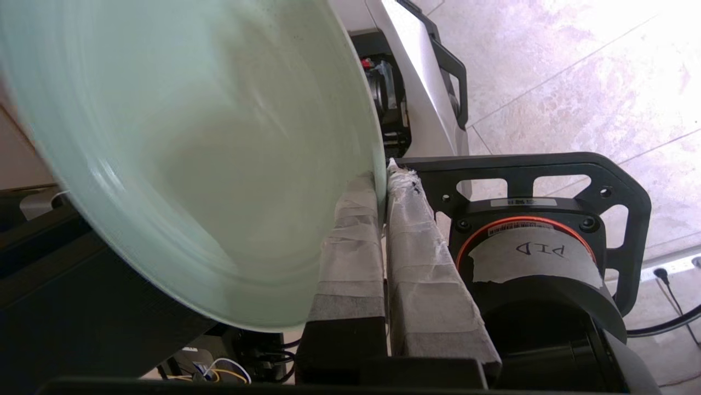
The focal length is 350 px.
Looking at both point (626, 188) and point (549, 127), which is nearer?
point (626, 188)

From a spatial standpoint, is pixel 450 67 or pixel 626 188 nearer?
pixel 626 188

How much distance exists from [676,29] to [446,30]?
20.63 inches

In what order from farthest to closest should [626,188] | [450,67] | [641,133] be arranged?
[641,133], [450,67], [626,188]

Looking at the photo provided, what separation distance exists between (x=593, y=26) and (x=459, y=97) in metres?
0.388

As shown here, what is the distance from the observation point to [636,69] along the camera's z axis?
0.891 meters

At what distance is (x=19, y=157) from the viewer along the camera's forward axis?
1.447 meters

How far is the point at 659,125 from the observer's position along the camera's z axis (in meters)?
0.951

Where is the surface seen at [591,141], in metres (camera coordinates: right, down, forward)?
(0.687, -0.168, 1.012)

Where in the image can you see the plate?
(180,159)

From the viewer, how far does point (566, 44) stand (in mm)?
898

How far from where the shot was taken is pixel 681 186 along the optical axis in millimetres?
1030

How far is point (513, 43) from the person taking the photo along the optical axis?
3.036 ft

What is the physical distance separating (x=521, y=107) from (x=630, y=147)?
32.8 cm

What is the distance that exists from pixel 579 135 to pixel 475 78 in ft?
1.126

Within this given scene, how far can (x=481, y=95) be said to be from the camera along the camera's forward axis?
40.15 inches

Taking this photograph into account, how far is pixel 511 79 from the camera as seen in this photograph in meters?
0.976

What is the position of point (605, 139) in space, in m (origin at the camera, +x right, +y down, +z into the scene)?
(0.719, -0.174, 1.000)
